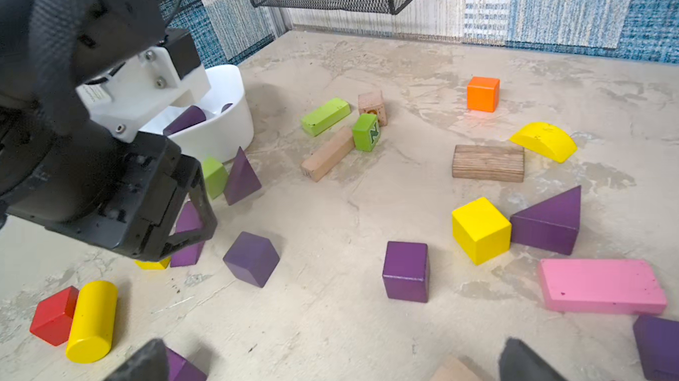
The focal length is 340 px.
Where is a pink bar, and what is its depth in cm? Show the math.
Location: (585, 285)
Edges: (602, 312), (603, 260)
Apparent size = √((603 - 602)² + (312 - 260)²) = 52 px
Real size ≈ 3.1 cm
Depth = focal length × real size / apparent size = 340 × 3.1 / 52 = 20.3 cm
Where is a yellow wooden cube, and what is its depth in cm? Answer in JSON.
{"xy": [482, 228], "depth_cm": 24.4}
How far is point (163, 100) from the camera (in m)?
0.238
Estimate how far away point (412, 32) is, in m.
0.594
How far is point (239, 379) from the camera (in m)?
0.242
